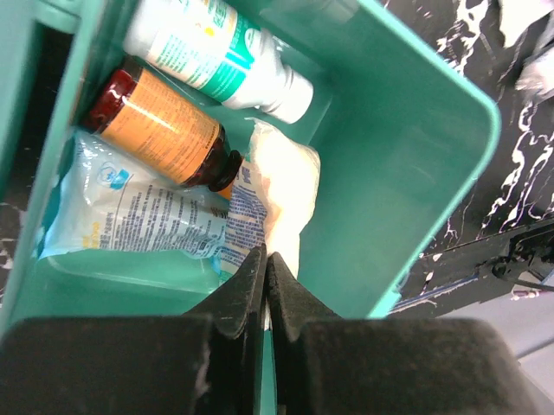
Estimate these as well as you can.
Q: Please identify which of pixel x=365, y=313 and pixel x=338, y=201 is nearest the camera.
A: Pixel x=365, y=313.
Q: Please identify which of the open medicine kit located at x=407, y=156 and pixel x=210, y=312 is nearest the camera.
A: Pixel x=210, y=312.
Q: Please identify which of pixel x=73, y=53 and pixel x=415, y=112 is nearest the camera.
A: Pixel x=73, y=53.
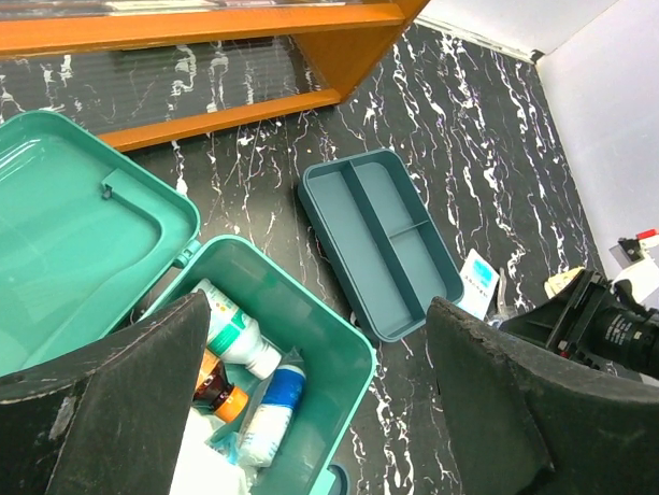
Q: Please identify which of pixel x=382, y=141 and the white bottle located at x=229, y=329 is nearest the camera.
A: The white bottle located at x=229, y=329.
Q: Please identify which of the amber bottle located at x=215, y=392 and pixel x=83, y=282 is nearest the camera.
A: Pixel x=83, y=282.
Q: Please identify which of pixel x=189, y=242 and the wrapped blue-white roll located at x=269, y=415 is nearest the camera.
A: Pixel x=189, y=242.
